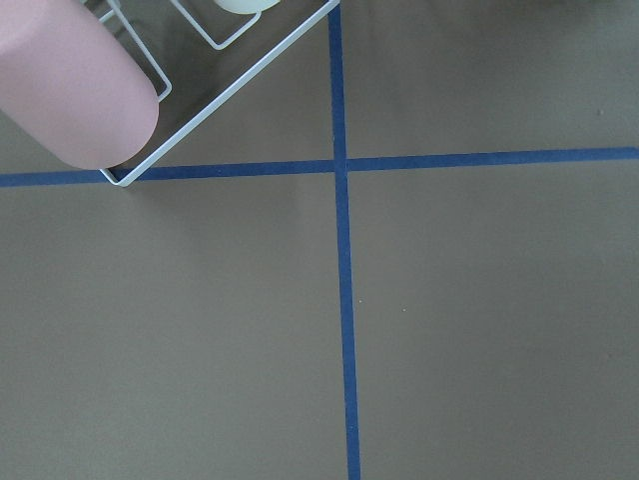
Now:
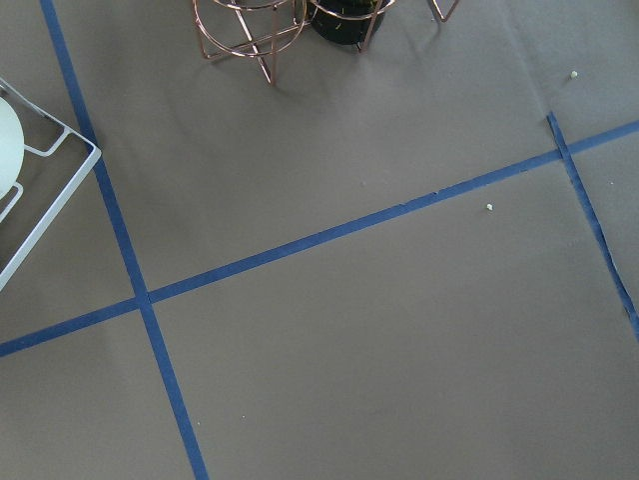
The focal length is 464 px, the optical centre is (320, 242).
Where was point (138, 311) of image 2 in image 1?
[333, 175]
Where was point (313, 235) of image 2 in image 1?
[529, 151]
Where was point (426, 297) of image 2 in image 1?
[626, 254]
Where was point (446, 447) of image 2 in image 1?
[592, 407]
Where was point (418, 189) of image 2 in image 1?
out of view
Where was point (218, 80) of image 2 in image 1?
out of view
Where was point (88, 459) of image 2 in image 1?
[250, 299]
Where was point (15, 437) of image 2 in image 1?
[191, 256]
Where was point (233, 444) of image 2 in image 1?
[386, 331]
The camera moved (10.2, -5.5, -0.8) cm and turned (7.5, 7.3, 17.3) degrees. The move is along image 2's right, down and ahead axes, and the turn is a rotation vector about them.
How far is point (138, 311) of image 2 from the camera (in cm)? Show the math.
Same point in image 1: (333, 175)
Lens distortion: small
With the camera's turn undone = (333, 175) rotated by (-7.5, -7.3, -17.3) degrees = (263, 243)
Shift in x = 263 - 138 = 125 px
Pixels from centre = 263 - 320 = -57 px
Depth = (focal length * move right - pixels from centre * move ahead) / shift = (464 * 10.2 - (-57) * (-0.8)) / 125 = (4732.8 - 45.6) / 125 = 4687.2 / 125 = 37.5 cm
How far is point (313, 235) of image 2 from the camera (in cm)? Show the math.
Same point in image 1: (529, 151)
Lens distortion: small
With the camera's turn undone = (529, 151) rotated by (-7.5, -7.3, -17.3) degrees = (433, 169)
Shift in x = 433 - 313 = 120 px
Pixels from centre = 433 - 320 = 113 px
Depth = (focal length * move right - pixels from centre * move ahead) / shift = (464 * 10.2 - 113 * (-0.8)) / 120 = (4732.8 - (-90.4)) / 120 = 4823.2 / 120 = 40.2 cm
